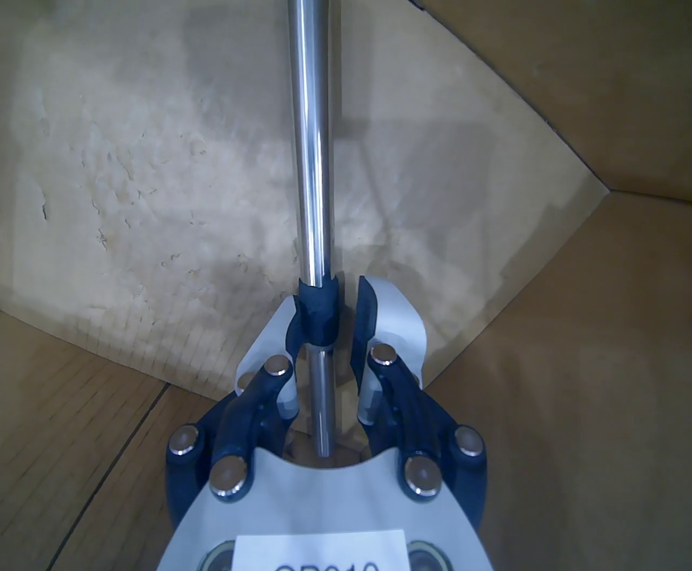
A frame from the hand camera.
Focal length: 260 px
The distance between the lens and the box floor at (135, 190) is 17.5 centimetres.
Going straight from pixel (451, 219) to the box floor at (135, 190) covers 22.0 centimetres.
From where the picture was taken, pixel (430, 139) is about 16.3 centimetres away.
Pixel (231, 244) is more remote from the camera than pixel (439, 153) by 2.5 centimetres.
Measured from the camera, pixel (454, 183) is 17.4 centimetres away.
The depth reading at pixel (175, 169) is 17.1 centimetres.
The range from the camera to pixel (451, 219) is 18.4 centimetres.
